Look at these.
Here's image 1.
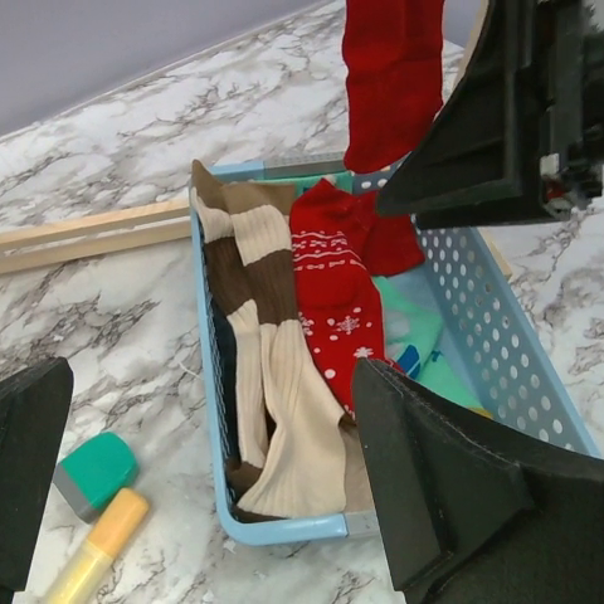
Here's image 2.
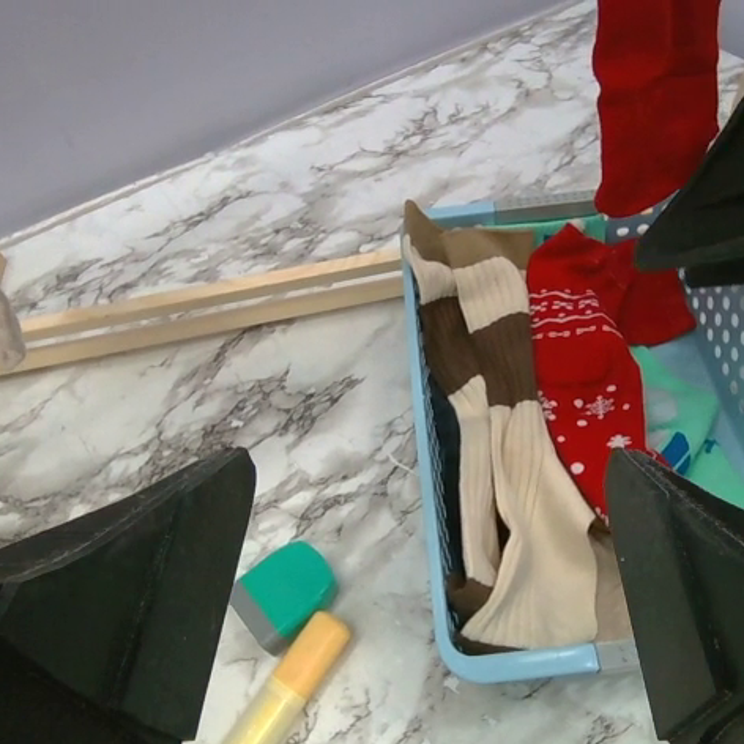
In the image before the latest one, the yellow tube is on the left.
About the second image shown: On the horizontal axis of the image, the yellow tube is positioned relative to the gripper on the left.
